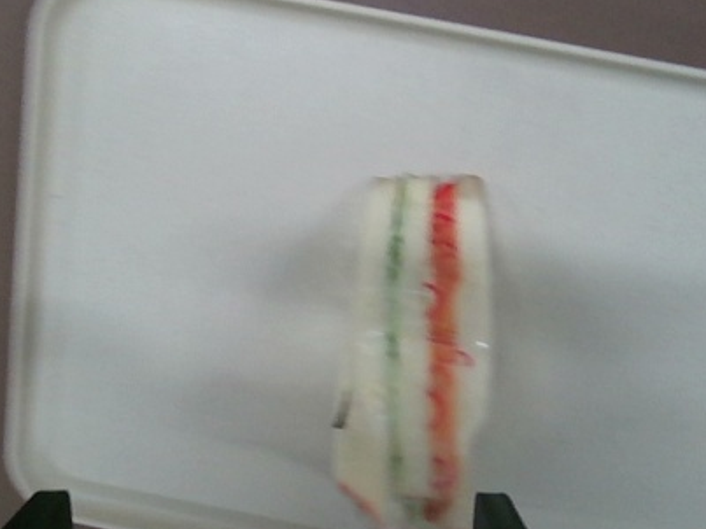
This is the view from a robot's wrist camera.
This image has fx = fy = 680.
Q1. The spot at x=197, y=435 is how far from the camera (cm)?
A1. 33.5

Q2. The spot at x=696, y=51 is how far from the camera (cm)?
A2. 28.3

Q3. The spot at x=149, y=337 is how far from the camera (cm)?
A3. 32.4

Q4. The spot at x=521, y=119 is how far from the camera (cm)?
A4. 29.3

